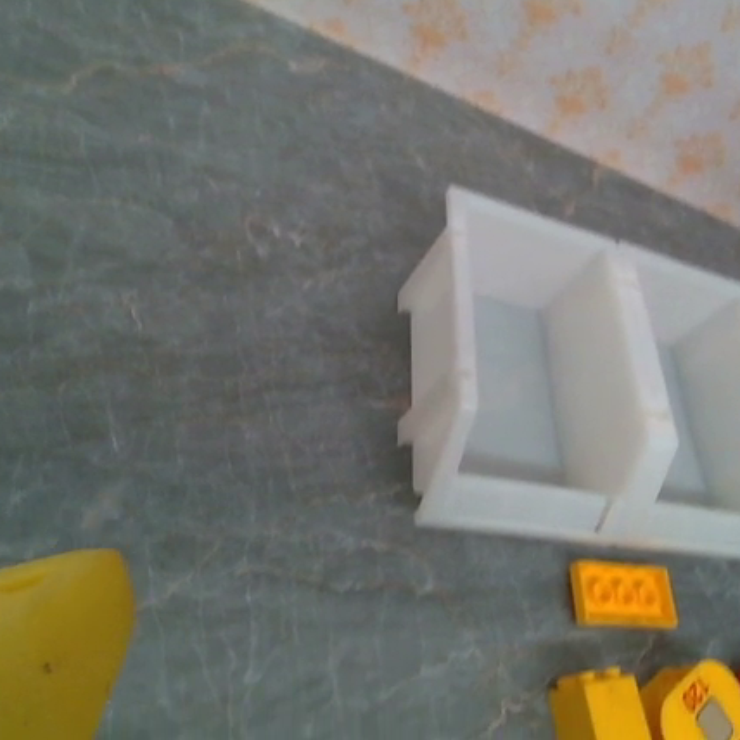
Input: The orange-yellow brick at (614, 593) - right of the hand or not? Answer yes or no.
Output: Yes
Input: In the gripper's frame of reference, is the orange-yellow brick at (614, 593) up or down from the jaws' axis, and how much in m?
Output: 0.226 metres down
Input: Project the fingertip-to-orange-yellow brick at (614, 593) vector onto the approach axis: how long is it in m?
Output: 0.208 metres
